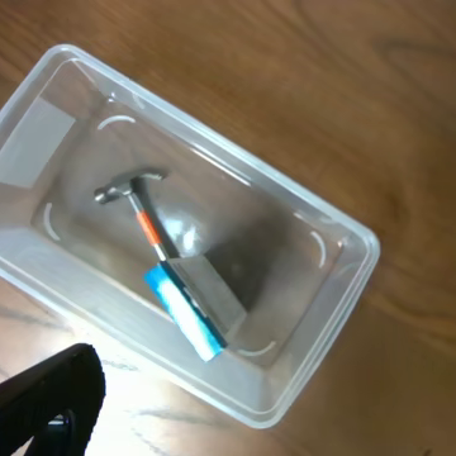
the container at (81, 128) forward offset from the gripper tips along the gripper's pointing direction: 353 millimeters
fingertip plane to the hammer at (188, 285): 190 millimeters
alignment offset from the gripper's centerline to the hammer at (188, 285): left: 76 millimeters, then down: 98 millimeters
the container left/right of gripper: left
